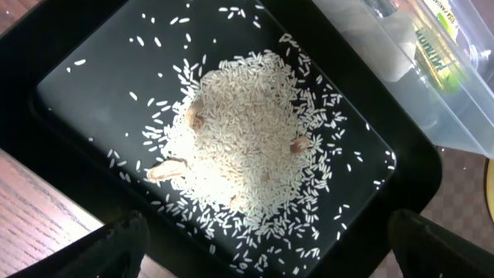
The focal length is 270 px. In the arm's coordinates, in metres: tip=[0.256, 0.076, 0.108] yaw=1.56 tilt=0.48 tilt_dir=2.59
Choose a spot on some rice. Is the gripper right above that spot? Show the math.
Rice: pixel (249, 137)
Going straight down, the gripper lands at: (226, 166)
Offset right in the picture ~ 0.018 m
Offset up in the picture ~ 0.022 m
Picture right, in the arm's axes = (cos(yaw), sin(yaw)) = (cos(1.56), sin(1.56)) = (0.011, 1.000)
Picture up, in the arm's axes = (-sin(yaw), cos(yaw)) = (-1.000, 0.011)
Move = offset right * picture right + offset up * picture up = 0.018 * (0.011, 1.000) + 0.022 * (-1.000, 0.011) = (-0.022, 0.018) m
Target = tip + move = (0.256, 0.076) + (-0.022, 0.018) = (0.234, 0.094) m
Length of the move = sqrt((-0.022)**2 + 0.018**2) = 0.028 m
Lined up (within 0.02 m)? 0.028 >= 0.02, so no
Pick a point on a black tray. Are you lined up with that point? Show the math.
Black tray: pixel (99, 88)
Going straight down, the gripper lands at: (226, 166)
Offset right in the picture ~ -0.087 m
Offset up in the picture ~ 0.056 m
Picture right, in the arm's axes = (cos(yaw), sin(yaw)) = (cos(1.56), sin(1.56)) = (0.011, 1.000)
Picture up, in the arm's axes = (-sin(yaw), cos(yaw)) = (-1.000, 0.011)
Move = offset right * picture right + offset up * picture up = -0.087 * (0.011, 1.000) + 0.056 * (-1.000, 0.011) = (-0.057, -0.086) m
Target = tip + move = (0.256, 0.076) + (-0.057, -0.086) = (0.199, -0.010) m
Length of the move = sqrt((-0.057)**2 + (-0.086)**2) = 0.103 m
Lined up (within 0.02 m)? 0.103 >= 0.02, so no
